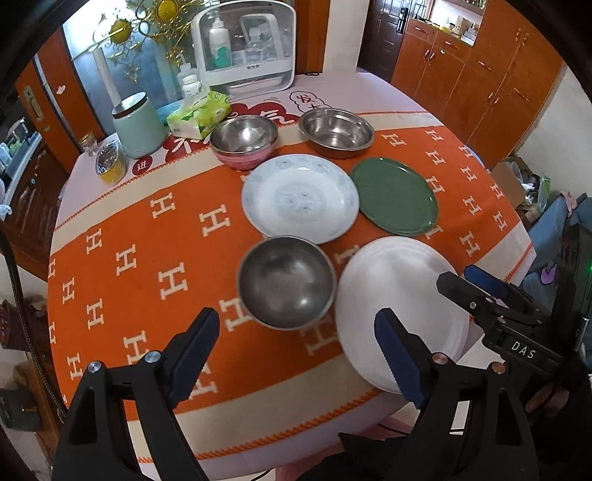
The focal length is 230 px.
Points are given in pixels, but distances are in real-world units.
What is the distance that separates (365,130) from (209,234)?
36.2 cm

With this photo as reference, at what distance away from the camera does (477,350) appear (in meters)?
0.71

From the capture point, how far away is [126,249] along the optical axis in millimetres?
316

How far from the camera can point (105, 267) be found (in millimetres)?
299

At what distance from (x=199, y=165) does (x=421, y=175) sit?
1.508ft

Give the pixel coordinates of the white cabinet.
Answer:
(246, 40)

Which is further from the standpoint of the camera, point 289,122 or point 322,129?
point 289,122

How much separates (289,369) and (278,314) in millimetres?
77

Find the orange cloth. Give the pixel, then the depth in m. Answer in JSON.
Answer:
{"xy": [155, 236], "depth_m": 0.329}

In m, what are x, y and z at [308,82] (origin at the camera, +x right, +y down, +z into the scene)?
(0.043, -0.538, 0.582)

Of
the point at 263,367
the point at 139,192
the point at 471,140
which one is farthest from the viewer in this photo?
the point at 471,140

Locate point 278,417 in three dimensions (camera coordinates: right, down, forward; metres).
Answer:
(-0.020, 0.208, 0.230)

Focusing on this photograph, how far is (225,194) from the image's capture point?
0.37 meters

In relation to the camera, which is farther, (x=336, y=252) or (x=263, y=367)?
(x=336, y=252)

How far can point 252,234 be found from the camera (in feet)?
1.11

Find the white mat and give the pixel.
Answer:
(259, 111)

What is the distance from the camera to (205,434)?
0.688ft

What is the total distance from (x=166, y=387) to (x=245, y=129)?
0.42 m

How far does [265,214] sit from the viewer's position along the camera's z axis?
343 millimetres

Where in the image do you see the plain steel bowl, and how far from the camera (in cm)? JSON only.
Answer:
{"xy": [286, 282], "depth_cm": 27.6}

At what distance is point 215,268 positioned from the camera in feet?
1.02
